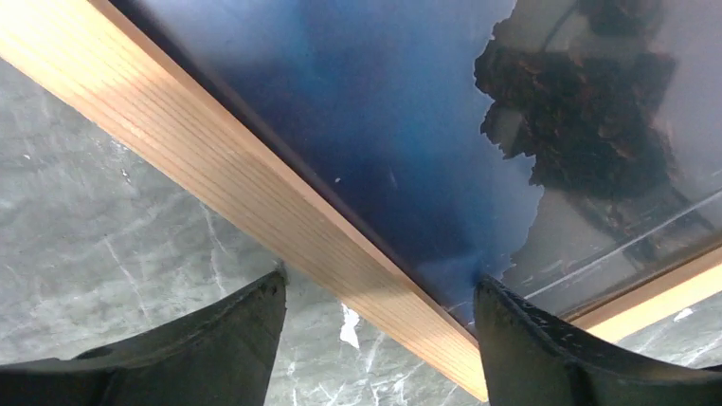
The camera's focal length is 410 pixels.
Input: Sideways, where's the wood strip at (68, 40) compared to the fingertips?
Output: 60 millimeters to the left to line up with the wood strip at (68, 40).
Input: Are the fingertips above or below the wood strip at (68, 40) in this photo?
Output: The fingertips appear below the wood strip at (68, 40) in the photo.
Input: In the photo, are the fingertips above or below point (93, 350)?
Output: The fingertips appear above point (93, 350) in the photo.
